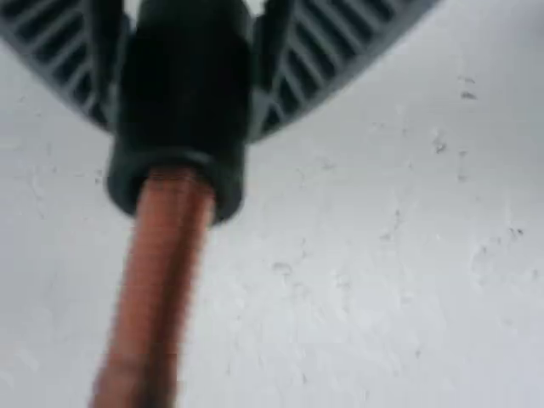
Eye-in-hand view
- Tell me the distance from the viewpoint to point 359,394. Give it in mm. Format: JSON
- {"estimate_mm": 202}
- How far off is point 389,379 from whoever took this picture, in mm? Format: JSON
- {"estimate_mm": 204}
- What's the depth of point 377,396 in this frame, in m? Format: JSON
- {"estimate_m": 0.200}
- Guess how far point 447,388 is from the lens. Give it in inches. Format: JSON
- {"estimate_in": 7.9}
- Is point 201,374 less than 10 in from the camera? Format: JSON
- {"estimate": true}
